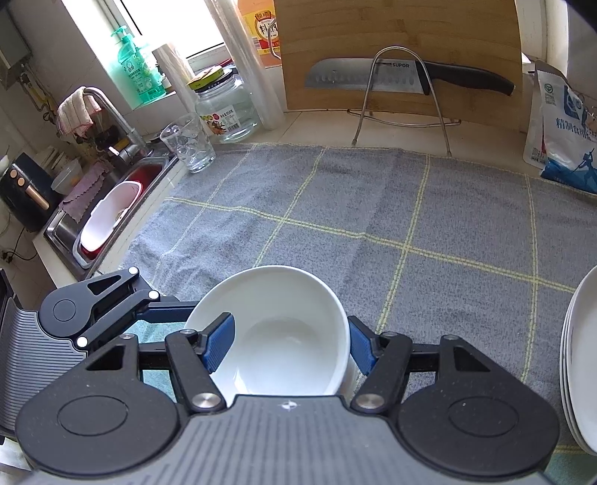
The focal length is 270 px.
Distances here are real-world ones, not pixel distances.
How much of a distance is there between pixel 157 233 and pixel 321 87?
0.35m

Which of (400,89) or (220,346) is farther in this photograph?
(400,89)

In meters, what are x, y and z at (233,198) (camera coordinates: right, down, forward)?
(-0.085, -0.081, 0.410)

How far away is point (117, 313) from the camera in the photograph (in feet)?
0.50

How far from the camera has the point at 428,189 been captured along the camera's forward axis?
29.9 cm

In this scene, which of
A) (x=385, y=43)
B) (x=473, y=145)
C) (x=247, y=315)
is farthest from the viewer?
(x=473, y=145)

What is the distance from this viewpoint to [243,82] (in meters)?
0.43

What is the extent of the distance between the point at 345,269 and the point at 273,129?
355mm

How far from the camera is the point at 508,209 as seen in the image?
24.6 centimetres

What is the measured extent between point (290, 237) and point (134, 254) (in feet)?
0.89

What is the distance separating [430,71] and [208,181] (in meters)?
0.39

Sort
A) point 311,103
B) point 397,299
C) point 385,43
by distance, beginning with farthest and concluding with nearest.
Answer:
1. point 311,103
2. point 385,43
3. point 397,299

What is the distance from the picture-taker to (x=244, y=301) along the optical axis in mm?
167

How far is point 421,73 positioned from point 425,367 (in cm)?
34.7

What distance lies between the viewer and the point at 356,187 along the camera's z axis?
1.107 ft

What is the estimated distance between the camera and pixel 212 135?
53.1 cm

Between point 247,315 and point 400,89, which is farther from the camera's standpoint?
point 400,89

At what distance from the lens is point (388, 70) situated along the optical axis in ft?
0.96

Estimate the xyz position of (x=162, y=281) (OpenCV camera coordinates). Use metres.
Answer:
(-0.176, 0.041, 0.354)

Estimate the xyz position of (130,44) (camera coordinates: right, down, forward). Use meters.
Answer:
(-0.475, -0.620, 0.545)

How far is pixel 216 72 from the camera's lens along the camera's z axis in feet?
1.39

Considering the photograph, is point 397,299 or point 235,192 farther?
point 235,192

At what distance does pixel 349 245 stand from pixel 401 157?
0.16 meters
